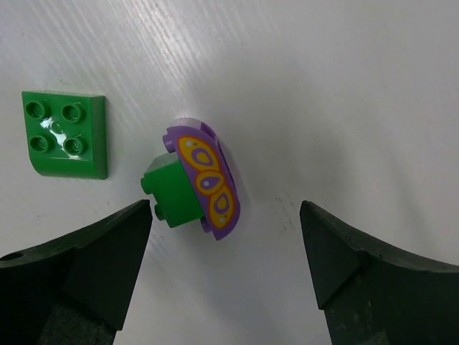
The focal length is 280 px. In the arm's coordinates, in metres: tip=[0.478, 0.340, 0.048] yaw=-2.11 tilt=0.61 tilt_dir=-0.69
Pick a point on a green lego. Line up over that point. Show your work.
Green lego: at (66, 129)
Going straight down, the gripper lands at: (224, 206)
Offset right in the picture ≈ -0.077 m
Offset up in the picture ≈ 0.040 m
Picture right, in the arm's axes = (cos(yaw), sin(yaw)) = (cos(-2.11), sin(-2.11)) = (-0.513, -0.858)
Picture up, in the arm's axes = (-sin(yaw), cos(yaw)) = (0.858, -0.513)
Move = offset right × picture right + offset up × picture up = -0.077 × (-0.513, -0.858) + 0.040 × (0.858, -0.513) = (0.074, 0.046) m
Target = tip + move = (0.478, 0.340) + (0.074, 0.046) = (0.552, 0.386) m
Length of the move = √(0.074² + 0.046²) = 0.087 m
Already lined up (within 0.02 m)? 0.087 ≥ 0.02, so no
